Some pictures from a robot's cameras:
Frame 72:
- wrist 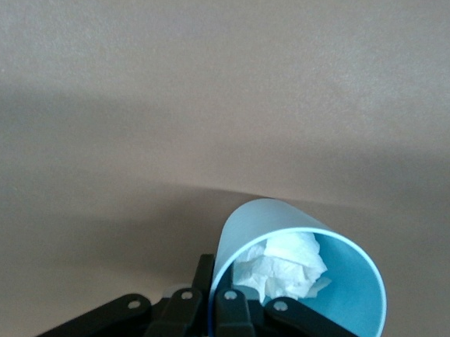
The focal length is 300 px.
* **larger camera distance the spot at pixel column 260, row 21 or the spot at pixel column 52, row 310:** spot at pixel column 52, row 310
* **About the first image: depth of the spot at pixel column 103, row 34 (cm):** 16.8
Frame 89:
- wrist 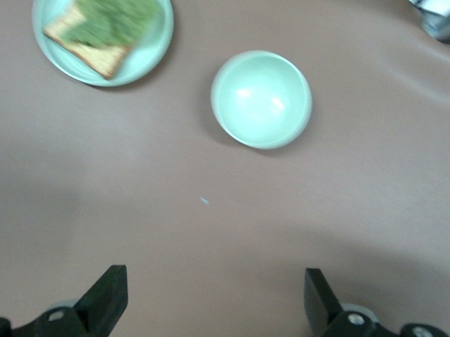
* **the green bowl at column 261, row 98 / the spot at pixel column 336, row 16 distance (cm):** 18.7
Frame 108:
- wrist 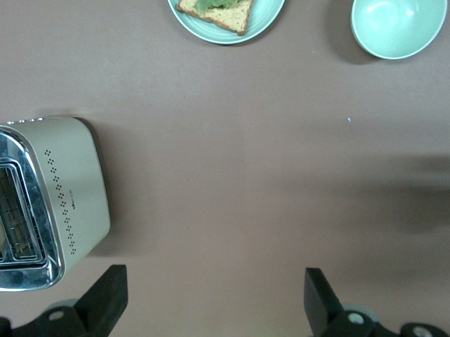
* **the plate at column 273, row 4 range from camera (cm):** 48.7
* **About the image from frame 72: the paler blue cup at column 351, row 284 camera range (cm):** 15.0
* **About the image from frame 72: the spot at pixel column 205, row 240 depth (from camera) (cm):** 19.9
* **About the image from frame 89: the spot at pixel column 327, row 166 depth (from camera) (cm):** 47.7
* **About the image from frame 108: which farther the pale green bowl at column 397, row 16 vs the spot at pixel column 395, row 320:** spot at pixel column 395, row 320
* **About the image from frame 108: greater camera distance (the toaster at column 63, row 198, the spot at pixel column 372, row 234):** spot at pixel column 372, row 234
